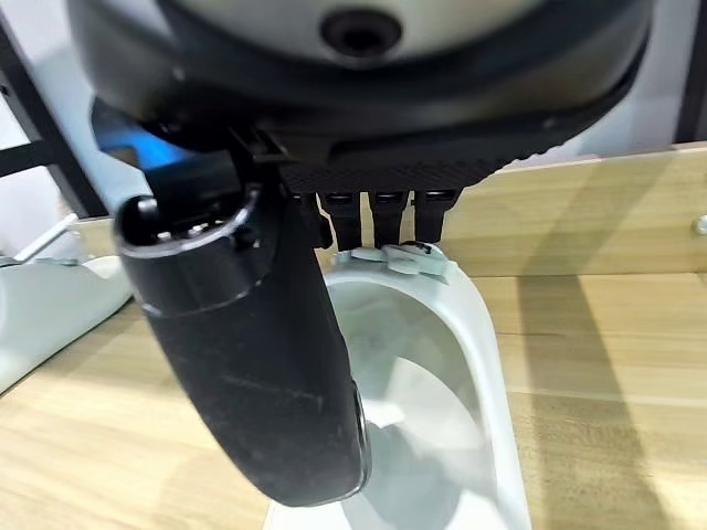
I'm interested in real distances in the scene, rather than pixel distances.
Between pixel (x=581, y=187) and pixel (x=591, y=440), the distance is 15.2 cm.
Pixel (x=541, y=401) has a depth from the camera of 19.3 cm.
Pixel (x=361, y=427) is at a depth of 8.7 cm.
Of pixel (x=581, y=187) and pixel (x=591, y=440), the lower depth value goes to pixel (x=591, y=440).
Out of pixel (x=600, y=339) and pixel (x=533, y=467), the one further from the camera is pixel (x=600, y=339).
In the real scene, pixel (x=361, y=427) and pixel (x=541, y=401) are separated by 15.3 cm, point to point.
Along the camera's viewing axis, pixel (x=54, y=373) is 31.5 cm out.
